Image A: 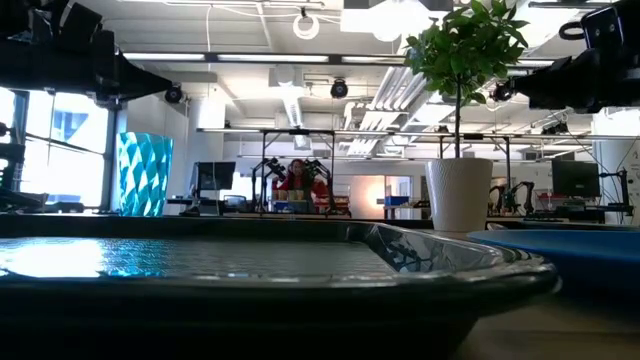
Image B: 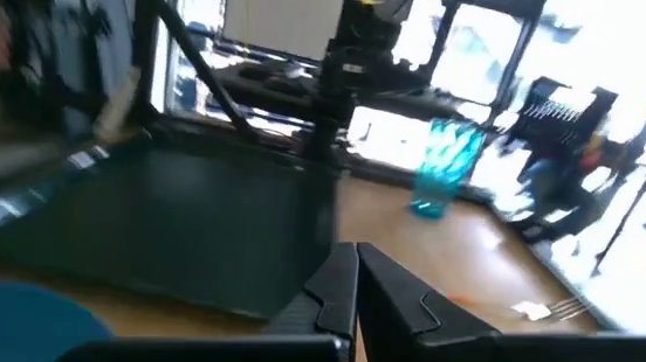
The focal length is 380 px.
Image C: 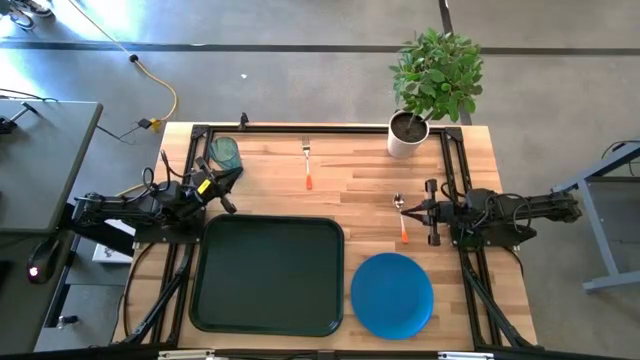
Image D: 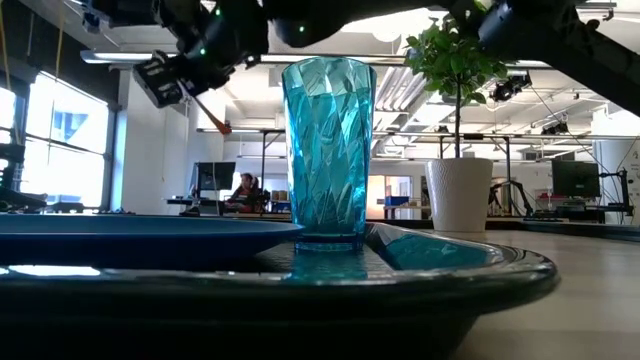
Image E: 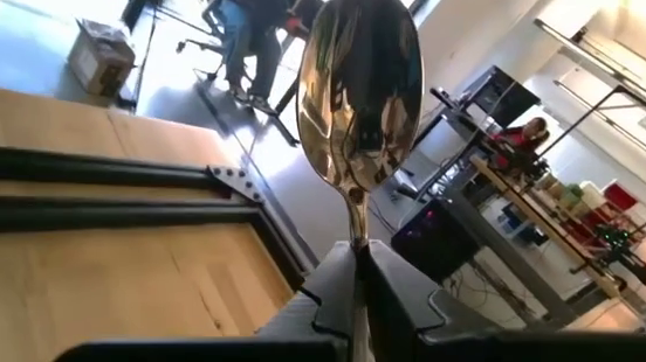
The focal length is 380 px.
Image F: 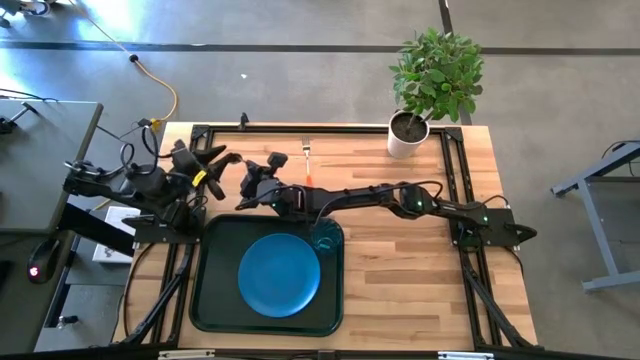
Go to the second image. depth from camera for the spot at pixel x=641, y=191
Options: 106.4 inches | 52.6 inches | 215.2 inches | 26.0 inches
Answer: 106.4 inches
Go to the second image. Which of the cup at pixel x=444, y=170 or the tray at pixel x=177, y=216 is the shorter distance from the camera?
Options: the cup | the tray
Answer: the tray
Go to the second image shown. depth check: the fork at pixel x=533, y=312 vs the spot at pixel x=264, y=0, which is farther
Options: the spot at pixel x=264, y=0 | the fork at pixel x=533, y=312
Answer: the spot at pixel x=264, y=0
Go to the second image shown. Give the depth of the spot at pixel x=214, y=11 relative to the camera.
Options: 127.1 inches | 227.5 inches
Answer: 127.1 inches
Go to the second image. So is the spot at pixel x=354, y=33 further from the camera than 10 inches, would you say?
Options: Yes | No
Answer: Yes
